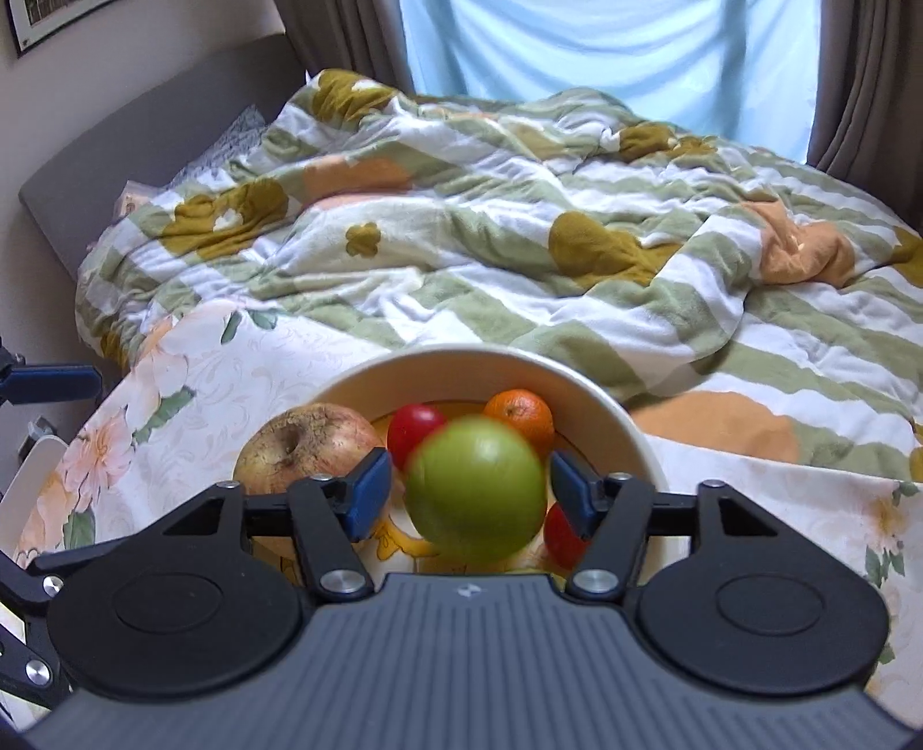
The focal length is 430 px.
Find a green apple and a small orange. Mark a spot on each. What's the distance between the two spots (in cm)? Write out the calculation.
Green apple: pixel (476, 495), depth ≈ 13.5 cm
Small orange: pixel (517, 407), depth ≈ 18.8 cm
Difference across the image ≈ 3.0 cm
Depth difference = 18.8 - 13.5 = 5.3 cm
Straight-line distance = sqrt(difference across the image^2 + depth difference^2) = sqrt(3.0^2 + 5.3^2) = 6.1 cm
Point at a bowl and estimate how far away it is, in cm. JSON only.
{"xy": [456, 378], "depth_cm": 21.9}
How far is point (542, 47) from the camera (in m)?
1.044
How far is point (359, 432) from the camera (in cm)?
16.4
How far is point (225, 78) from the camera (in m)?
1.007
